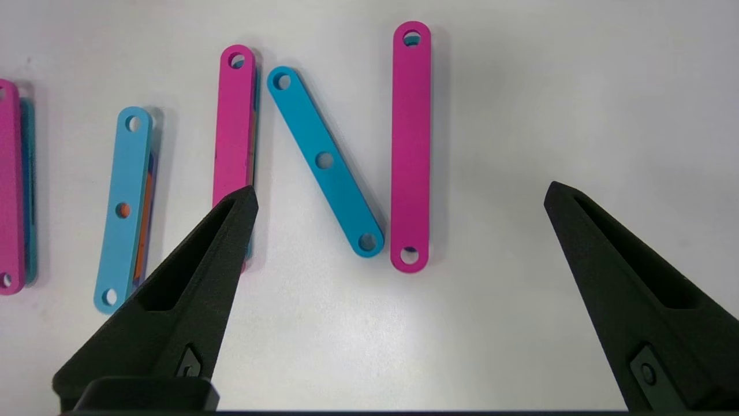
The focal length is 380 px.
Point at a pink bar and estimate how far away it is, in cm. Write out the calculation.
Pixel: (411, 56)
Opposite edges: (392, 146), (430, 147)
Size in pixels = √((430 - 392)² + (147 - 146)²) = 38 px
Real size ≈ 1.9 cm
Depth = focal length · real size / size in pixels = 380 · 1.9 / 38 = 19.0 cm
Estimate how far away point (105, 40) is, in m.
0.230
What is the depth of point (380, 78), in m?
0.207
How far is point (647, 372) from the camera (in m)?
0.079
